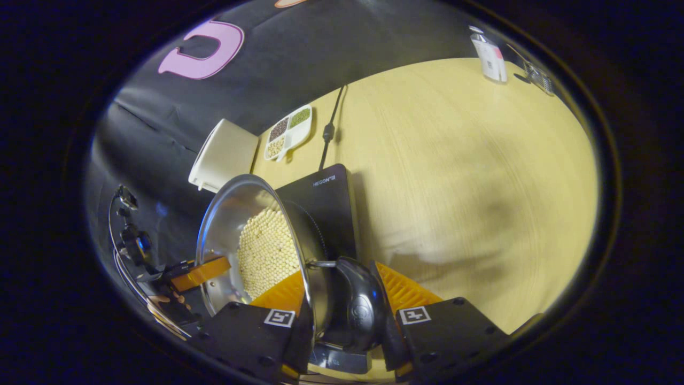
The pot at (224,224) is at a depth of 24.6 centimeters.
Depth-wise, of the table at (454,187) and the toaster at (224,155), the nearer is the table.
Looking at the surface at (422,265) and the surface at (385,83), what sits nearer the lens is the surface at (422,265).
